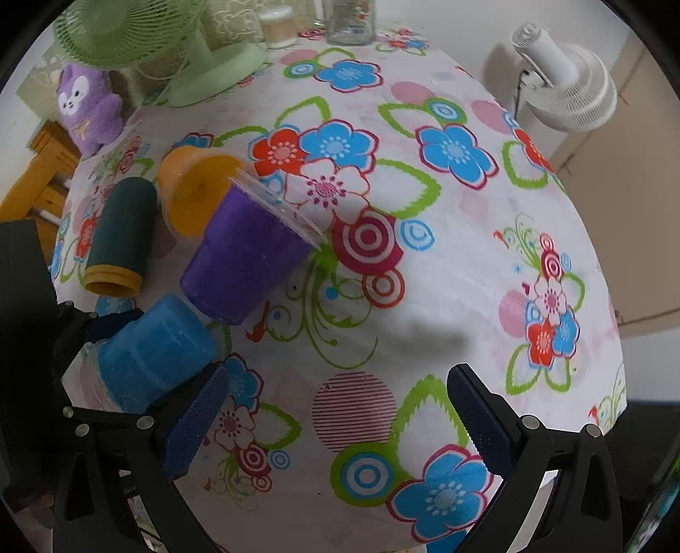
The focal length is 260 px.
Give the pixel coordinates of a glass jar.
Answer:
(350,21)

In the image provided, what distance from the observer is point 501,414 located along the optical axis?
0.068m

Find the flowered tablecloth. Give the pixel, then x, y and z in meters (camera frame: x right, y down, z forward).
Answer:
(446, 264), at (0.080, -0.020, 0.180)

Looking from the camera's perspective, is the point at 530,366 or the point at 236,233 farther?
the point at 530,366

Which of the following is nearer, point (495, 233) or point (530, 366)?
point (530, 366)

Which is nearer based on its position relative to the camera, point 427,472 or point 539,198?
point 427,472

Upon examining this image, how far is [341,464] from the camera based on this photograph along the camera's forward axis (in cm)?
15.4

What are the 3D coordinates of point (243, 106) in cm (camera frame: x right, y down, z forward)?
(-11.3, -22.2, 24.2)

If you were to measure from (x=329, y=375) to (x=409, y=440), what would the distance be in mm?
73

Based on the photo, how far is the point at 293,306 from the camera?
0.597 ft

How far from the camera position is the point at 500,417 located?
0.066 m

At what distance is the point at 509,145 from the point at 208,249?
0.296 meters

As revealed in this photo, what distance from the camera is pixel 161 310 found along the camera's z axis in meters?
0.131

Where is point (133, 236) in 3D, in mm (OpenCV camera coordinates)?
(-177, -47, 172)

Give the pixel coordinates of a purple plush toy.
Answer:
(89, 106)

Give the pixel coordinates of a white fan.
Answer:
(565, 85)

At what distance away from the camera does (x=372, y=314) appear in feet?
0.579

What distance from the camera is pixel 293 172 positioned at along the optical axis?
0.208m

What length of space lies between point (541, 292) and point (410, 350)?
12.5cm

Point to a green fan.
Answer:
[140,38]

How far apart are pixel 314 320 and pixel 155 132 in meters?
0.360

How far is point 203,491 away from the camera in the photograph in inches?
5.98
